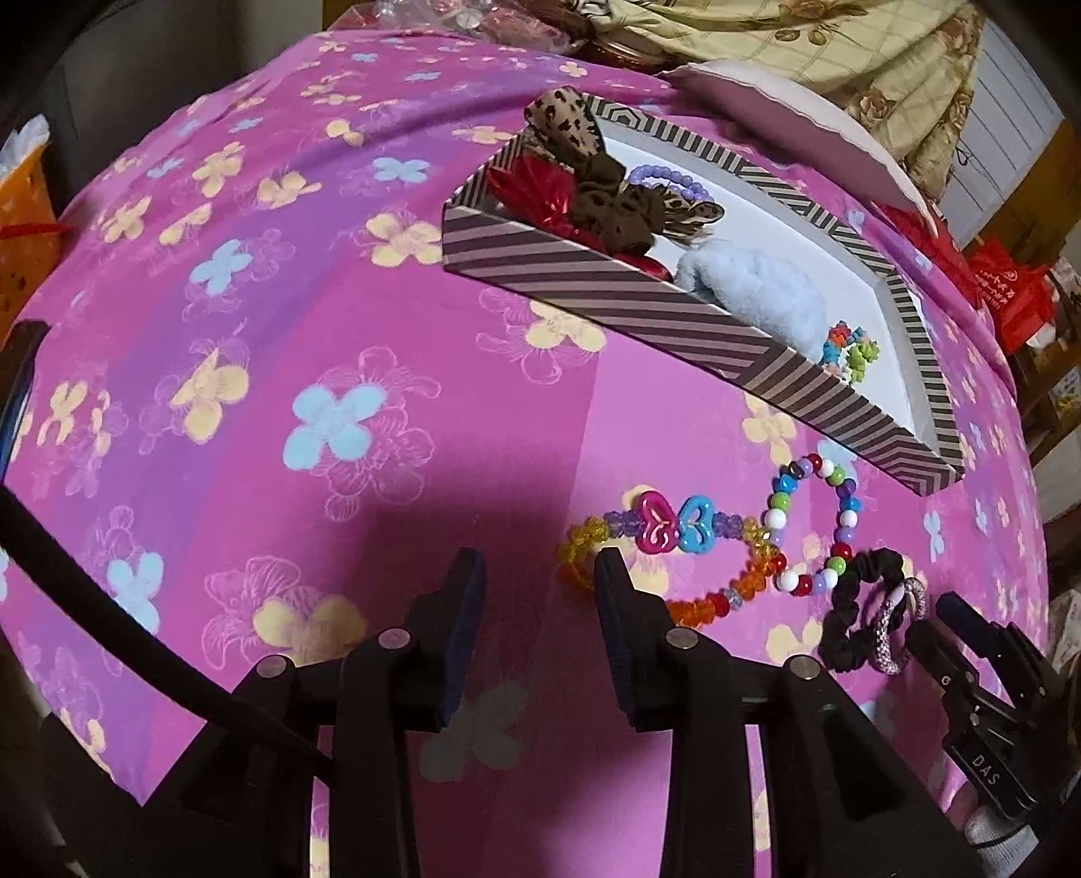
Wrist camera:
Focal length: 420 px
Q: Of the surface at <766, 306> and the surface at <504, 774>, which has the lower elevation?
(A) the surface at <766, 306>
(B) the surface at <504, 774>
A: B
